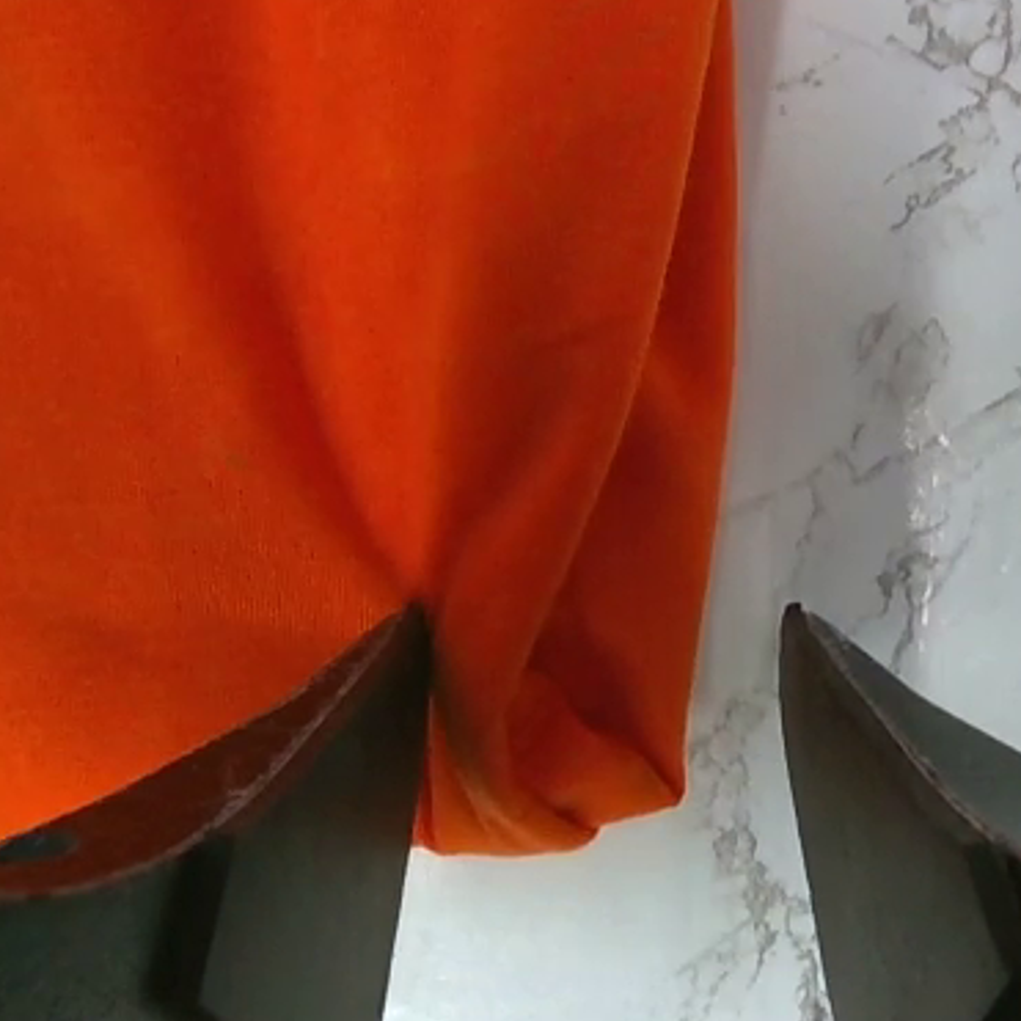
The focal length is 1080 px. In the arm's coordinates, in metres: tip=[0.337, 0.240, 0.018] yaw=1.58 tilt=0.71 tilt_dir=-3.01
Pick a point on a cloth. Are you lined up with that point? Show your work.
Cloth: pixel (240, 218)
Where the gripper would land, going straight down: (602, 639)
Offset right in the picture ≈ -0.046 m
Offset up in the picture ≈ 0.056 m
Picture right, in the arm's axes = (cos(yaw), sin(yaw)) = (cos(1.58), sin(1.58)) = (-0.009, 1.000)
Picture up, in the arm's axes = (-sin(yaw), cos(yaw)) = (-1.000, -0.009)
Move = offset right × picture right + offset up × picture up = -0.046 × (-0.009, 1.000) + 0.056 × (-1.000, -0.009) = (-0.056, -0.047) m
Goal = tip + move = (0.337, 0.240) + (-0.056, -0.047) = (0.281, 0.193) m
Distance to move = √((-0.056)² + (-0.047)²) = 0.073 m
Lined up (within 0.02 m)? 0.073 ≥ 0.02, so no
